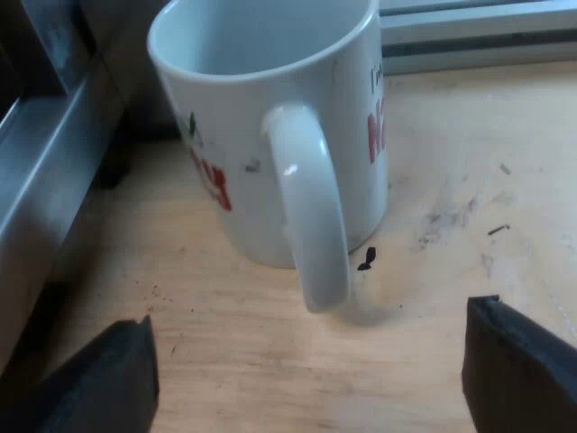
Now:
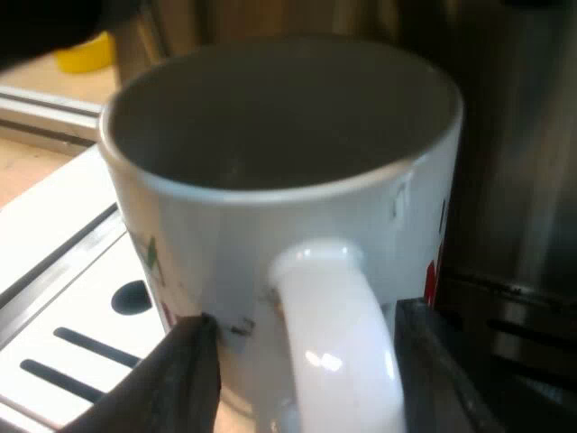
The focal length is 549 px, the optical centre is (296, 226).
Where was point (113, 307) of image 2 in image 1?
out of view
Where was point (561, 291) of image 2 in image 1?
out of view
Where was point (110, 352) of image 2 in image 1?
out of view
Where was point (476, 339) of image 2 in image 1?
out of view
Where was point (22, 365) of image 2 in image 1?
out of view
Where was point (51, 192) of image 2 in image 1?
out of view
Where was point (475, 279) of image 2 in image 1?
out of view
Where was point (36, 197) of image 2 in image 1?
out of view
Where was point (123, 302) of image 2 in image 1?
out of view
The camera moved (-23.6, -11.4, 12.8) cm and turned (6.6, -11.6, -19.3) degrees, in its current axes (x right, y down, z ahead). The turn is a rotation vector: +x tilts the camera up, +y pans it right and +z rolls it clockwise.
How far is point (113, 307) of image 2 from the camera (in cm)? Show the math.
In image 1: out of view, so can't triangulate
Estimated depth ≈ 21.6 cm
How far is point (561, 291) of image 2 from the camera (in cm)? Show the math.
In image 1: out of view, so can't triangulate
Estimated depth ≈ 20.7 cm
